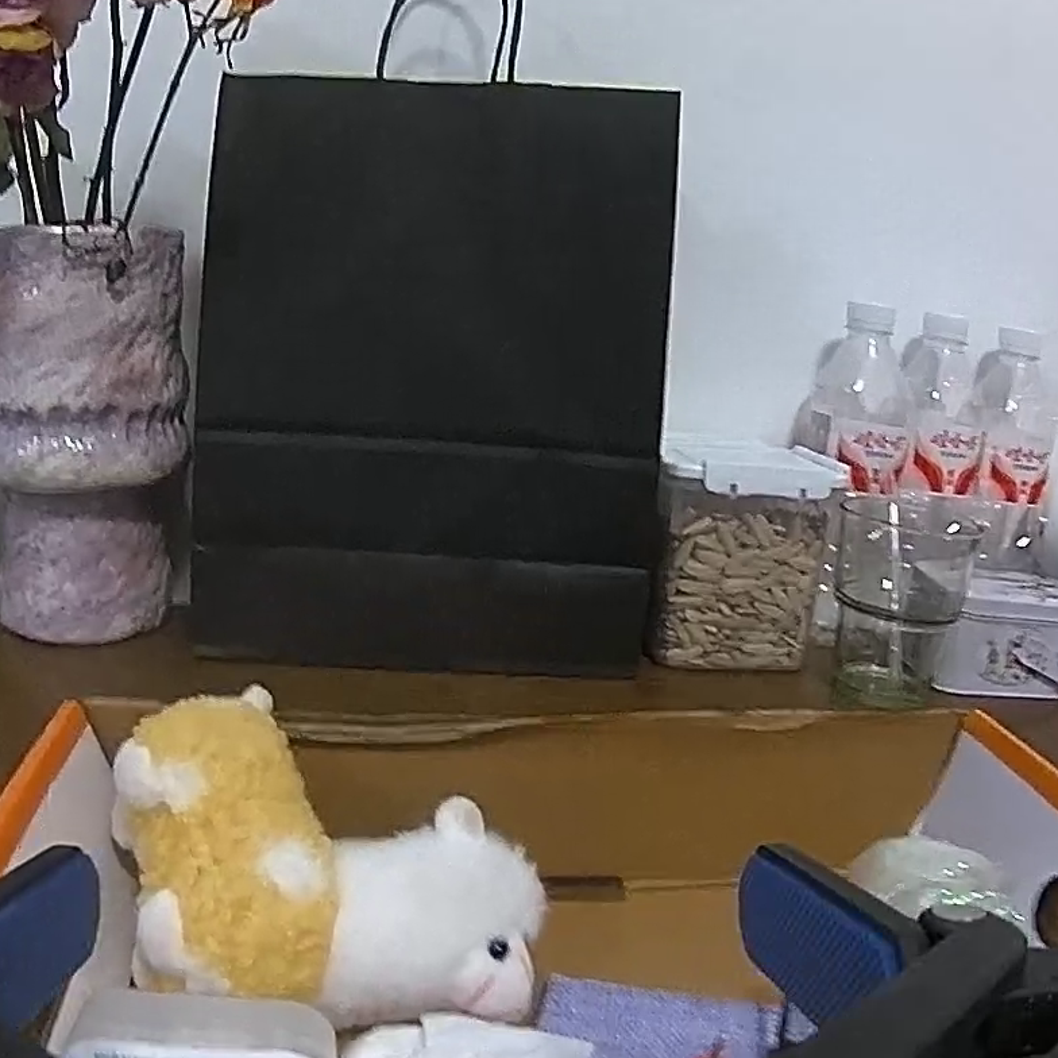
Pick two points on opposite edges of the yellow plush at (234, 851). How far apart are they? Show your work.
Actual span ~ 5.4 cm
Opposite edges: (137, 865), (328, 838)
Span in pixels = sqrt((328 - 137)**2 + (865 - 838)**2) = 193 px
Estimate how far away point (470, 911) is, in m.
0.274
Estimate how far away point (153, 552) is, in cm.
58.8
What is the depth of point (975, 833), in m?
0.323
